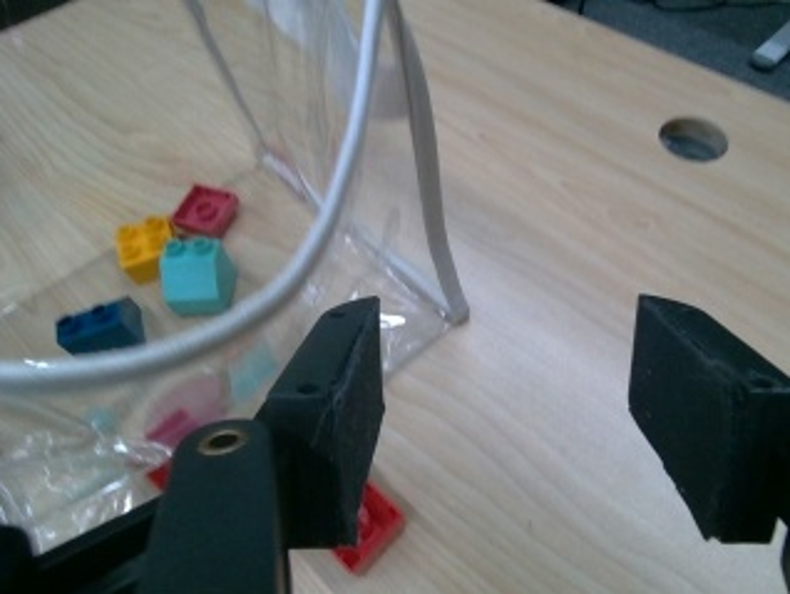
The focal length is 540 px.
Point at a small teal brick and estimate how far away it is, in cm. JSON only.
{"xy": [197, 267], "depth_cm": 30.4}
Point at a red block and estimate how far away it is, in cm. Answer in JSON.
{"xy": [204, 217], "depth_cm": 34.5}
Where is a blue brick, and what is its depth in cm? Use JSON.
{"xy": [105, 329], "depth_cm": 28.2}
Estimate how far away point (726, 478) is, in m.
0.073
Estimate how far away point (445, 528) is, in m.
0.252
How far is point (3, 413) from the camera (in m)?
0.286
